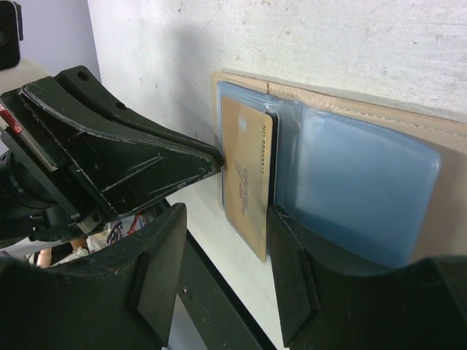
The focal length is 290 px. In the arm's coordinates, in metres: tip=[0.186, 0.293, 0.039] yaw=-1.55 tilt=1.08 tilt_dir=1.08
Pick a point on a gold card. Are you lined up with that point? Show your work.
Gold card: at (246, 127)
Going straight down, the gripper lands at: (252, 202)
Offset right in the picture ≈ -0.006 m
Offset up in the picture ≈ 0.039 m
Picture right, in the arm's axes = (cos(yaw), sin(yaw)) = (cos(-1.55), sin(-1.55)) = (0.021, -1.000)
Picture up, in the arm's axes = (-sin(yaw), cos(yaw)) = (1.000, 0.021)
Move = offset right * picture right + offset up * picture up = -0.006 * (0.021, -1.000) + 0.039 * (1.000, 0.021) = (0.039, 0.007) m
New position = tip + move = (0.186, 0.293) + (0.039, 0.007) = (0.225, 0.300) m
Distance to move = sqrt(0.039^2 + 0.007^2) = 0.040 m
Lined up (within 0.02 m)? 0.040 >= 0.02, so no
